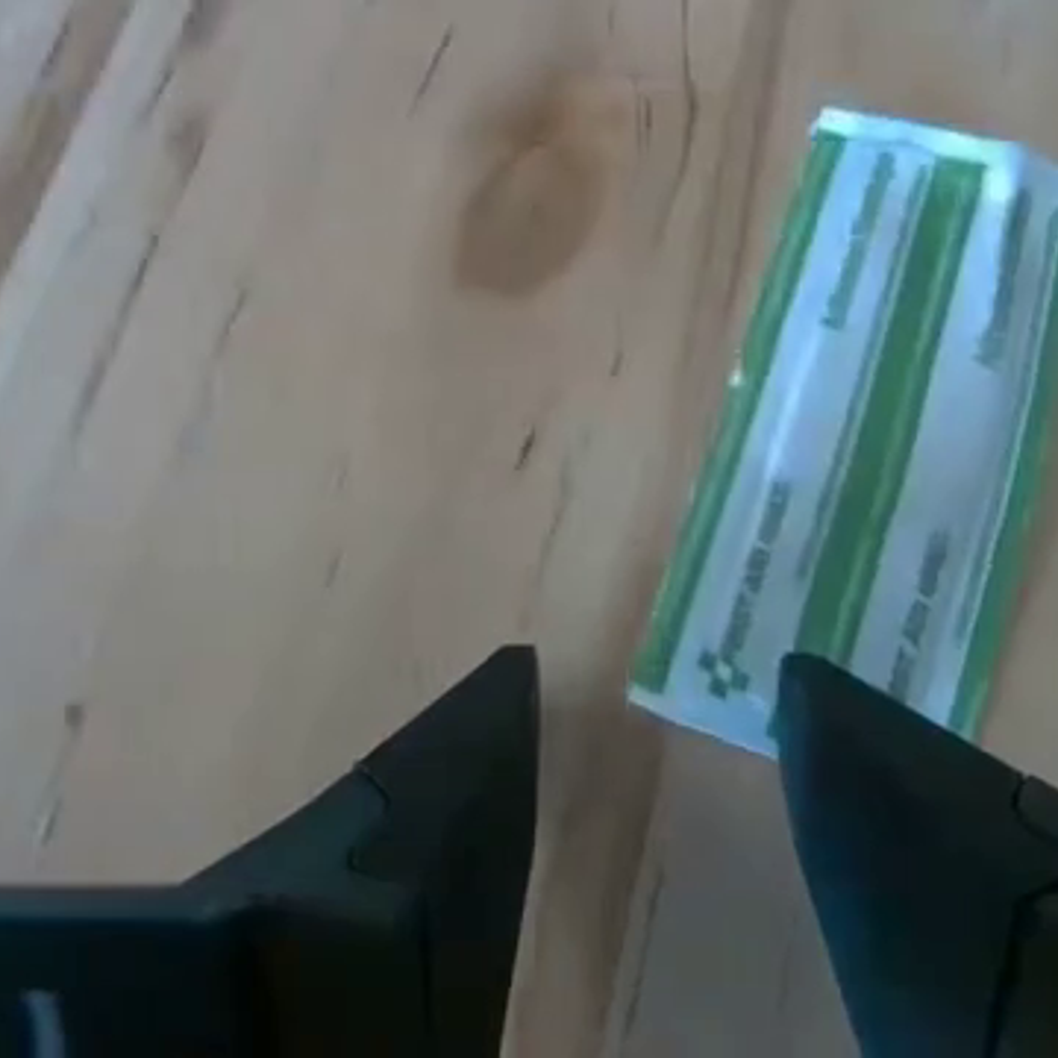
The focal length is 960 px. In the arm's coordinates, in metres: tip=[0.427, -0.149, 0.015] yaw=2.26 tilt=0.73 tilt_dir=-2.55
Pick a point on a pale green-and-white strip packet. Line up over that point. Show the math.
Pale green-and-white strip packet: pixel (862, 442)
Where the gripper would land: (674, 709)
Error right in the picture ~ 0.025 m
Error up in the picture ~ 0.033 m
Picture right, in the arm's axes = (cos(yaw), sin(yaw)) = (cos(2.26), sin(2.26)) = (-0.636, 0.772)
Picture up, in the arm's axes = (-sin(yaw), cos(yaw)) = (-0.772, -0.636)
Move = error right * picture right + error up * picture up = 0.025 * (-0.636, 0.772) + 0.033 * (-0.772, -0.636) = (-0.041, -0.002) m
New position = tip + move = (0.427, -0.149) + (-0.041, -0.002) = (0.386, -0.151) m
Distance to move = sqrt((-0.041)**2 + (-0.002)**2) = 0.041 m
Already lined up (within 0.02 m)? 0.041 >= 0.02, so no
